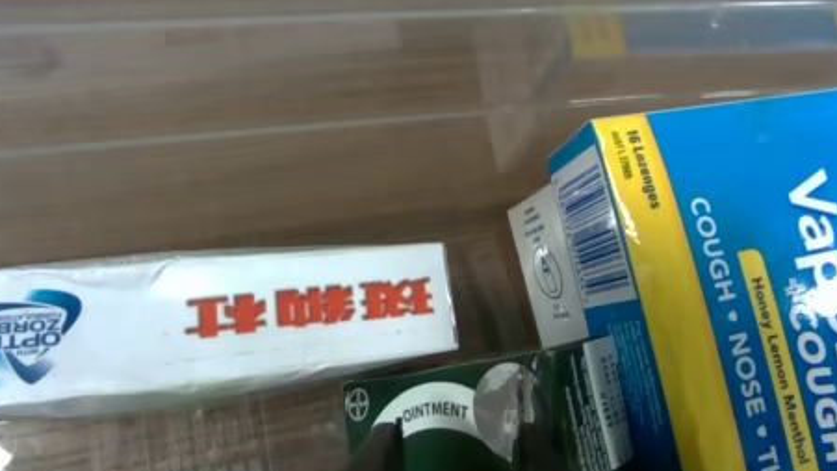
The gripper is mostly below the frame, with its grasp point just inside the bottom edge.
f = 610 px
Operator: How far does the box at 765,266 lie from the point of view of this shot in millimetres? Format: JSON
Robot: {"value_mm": 113}
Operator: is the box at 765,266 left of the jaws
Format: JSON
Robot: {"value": false}
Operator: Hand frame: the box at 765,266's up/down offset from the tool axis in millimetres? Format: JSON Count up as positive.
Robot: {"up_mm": 18}
